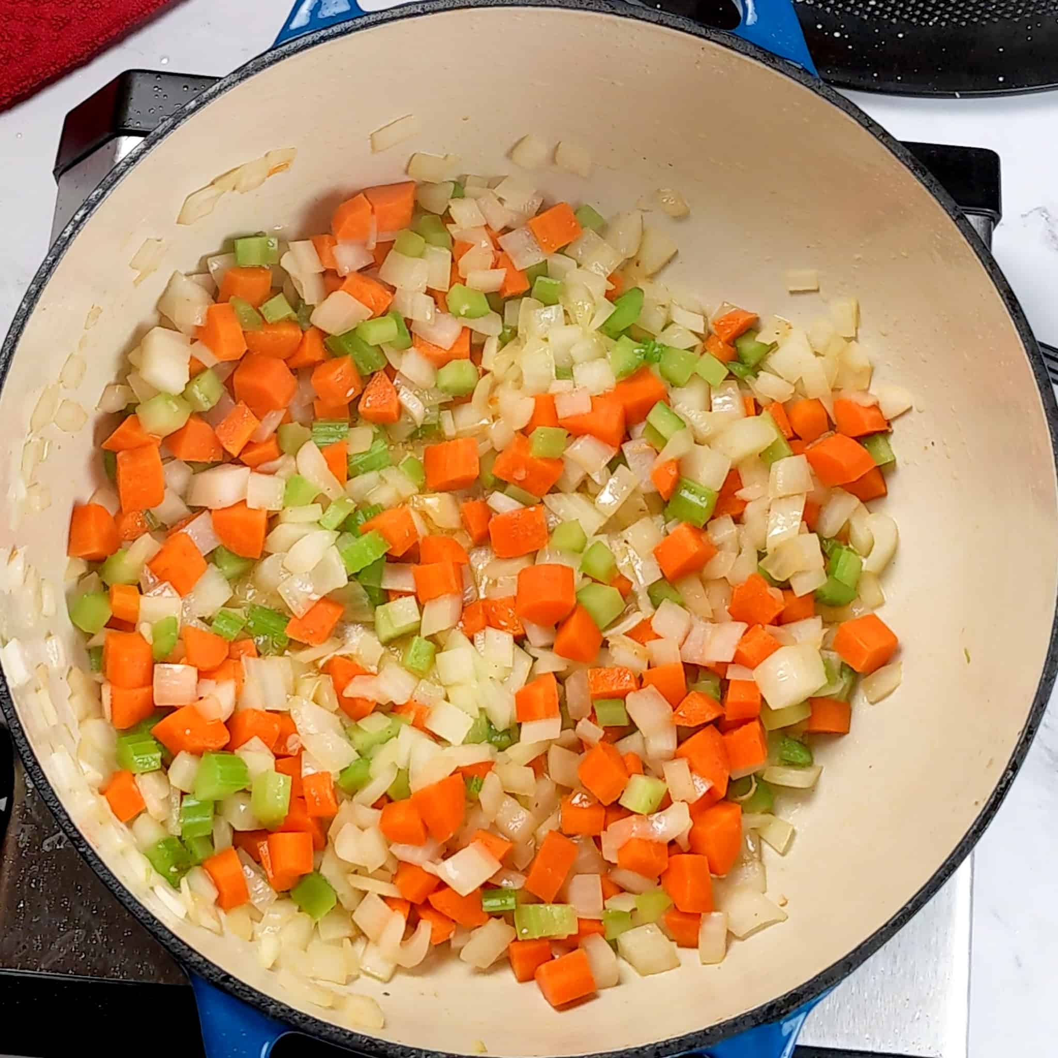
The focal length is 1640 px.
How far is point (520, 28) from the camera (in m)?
0.455
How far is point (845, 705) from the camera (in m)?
0.486
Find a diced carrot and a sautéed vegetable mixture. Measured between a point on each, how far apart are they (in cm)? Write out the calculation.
Diced carrot: at (189, 731), depth ≈ 46.3 cm
Sautéed vegetable mixture: at (475, 592), depth ≈ 50.4 cm
Offset across the image ≈ 8.8 cm
Depth offset = 50.4 - 46.3 = 4.1 cm
Total distance = √(offset across the image² + depth offset²) = √(8.8² + 4.1²) = 9.7 cm
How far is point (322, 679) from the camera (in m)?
0.486
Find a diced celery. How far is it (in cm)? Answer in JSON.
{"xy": [544, 920], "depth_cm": 46.2}
